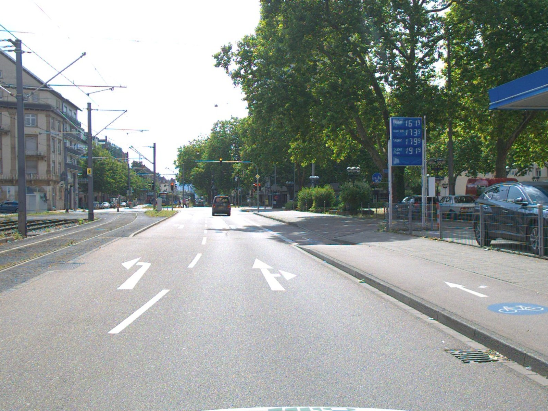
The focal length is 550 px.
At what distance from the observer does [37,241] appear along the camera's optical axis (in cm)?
1944

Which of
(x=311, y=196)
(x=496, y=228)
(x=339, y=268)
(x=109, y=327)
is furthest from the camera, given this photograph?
(x=311, y=196)

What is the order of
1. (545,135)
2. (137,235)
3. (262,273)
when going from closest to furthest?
(262,273) → (137,235) → (545,135)

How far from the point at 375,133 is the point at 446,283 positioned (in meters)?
35.6

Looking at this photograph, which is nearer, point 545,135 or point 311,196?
point 545,135

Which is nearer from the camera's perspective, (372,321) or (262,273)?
(372,321)

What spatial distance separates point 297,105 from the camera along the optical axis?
3685 cm

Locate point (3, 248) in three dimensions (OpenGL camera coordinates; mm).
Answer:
(-8252, -1234, -16990)

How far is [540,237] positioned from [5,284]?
34.5 ft

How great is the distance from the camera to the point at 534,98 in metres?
18.1

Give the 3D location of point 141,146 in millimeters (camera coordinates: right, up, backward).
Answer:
(-15009, 6357, -62844)

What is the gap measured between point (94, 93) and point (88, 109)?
1504 cm

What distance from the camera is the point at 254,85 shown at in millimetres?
40716

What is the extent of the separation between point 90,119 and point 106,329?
33.0 m

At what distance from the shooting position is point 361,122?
40550mm

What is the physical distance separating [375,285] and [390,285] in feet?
1.95

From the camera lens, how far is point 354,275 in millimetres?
11176

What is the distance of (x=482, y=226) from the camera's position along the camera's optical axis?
1414cm

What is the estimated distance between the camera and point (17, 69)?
875 inches

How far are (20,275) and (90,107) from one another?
2822 centimetres

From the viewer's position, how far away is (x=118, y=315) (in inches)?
287

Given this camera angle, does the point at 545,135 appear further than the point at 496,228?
Yes

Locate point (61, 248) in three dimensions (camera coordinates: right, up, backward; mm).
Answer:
(-6291, -1223, -16464)
